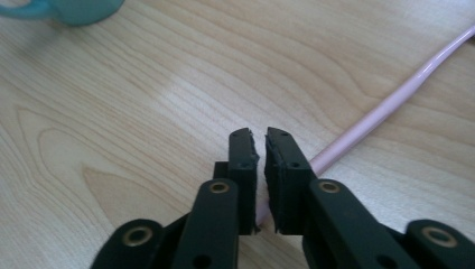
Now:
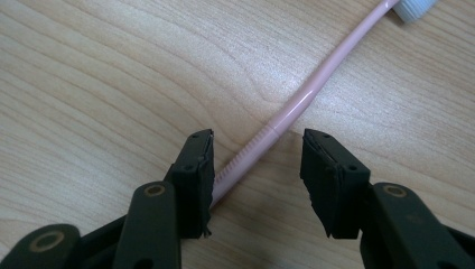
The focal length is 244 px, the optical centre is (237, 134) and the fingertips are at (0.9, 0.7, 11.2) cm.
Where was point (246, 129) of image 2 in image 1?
[349, 116]
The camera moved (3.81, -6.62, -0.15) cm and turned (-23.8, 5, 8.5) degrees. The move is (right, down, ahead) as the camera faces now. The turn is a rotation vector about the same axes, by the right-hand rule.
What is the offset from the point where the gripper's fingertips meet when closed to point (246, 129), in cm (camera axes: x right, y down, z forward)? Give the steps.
In image 1: (349, 116)
Lens distortion: small
With the camera's turn undone = (349, 116) rotated by (23.8, -5, -8.5) degrees = (325, -10)
Parallax in y = -10 − 129 = -139 px
Pixels from centre = -10 − 134 = -144 px
Depth = (focal length × move down − pixels from centre × move ahead) / parallax = (244 × (-6.62) − (-144) × (-0.15)) / (-139) = (-1615.28 − 21.6) / (-139) = -1636.88 / (-139) = 11.8 cm
Right of the camera = (x − centre x) × depth / focal length = (246 − 237) × 11.8 / 244 = 0.4 cm
Down from the camera = (y − centre y) × depth / focal length = (129 − 134) × 11.8 / 244 = -0.2 cm
Offset = (right, down, depth) − fingertips = (0.4, -0.2, 11.8) − (0.9, 0.7, 11.2) = (-0.5, -0.9, 0.6) cm
Would the fingertips close on that exact spot? maybe
